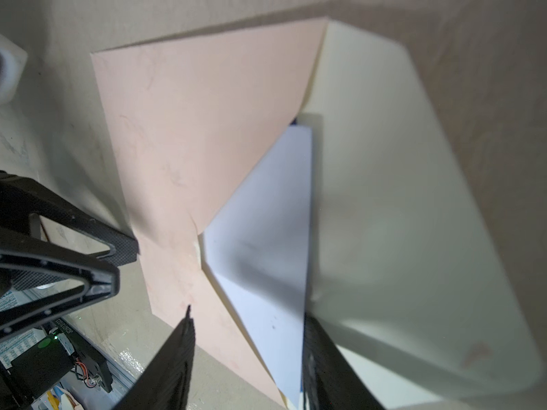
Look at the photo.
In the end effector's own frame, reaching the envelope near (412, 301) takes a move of 53 millimetres to the right, 28 millimetres up and 10 millimetres back.
